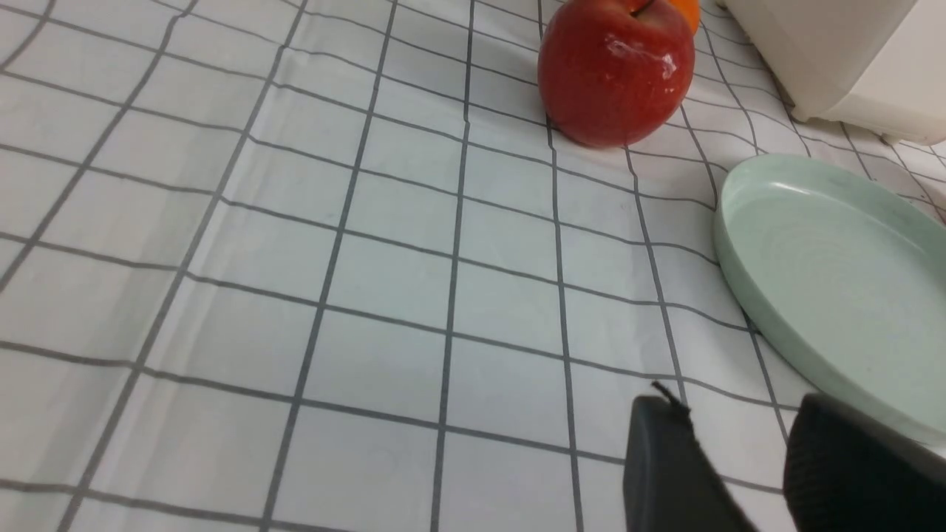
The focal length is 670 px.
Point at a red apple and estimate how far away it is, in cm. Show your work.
Location: (615, 71)
Edge pixels: (537, 74), (692, 74)
Apparent size = 692 - 537 = 155 px
True size ≈ 7.7 cm
Depth = focal length * true size / apparent size = 670 * 7.7 / 155 = 33.3 cm
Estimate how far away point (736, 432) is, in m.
0.261
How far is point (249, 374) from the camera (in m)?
0.207
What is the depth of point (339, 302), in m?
0.237
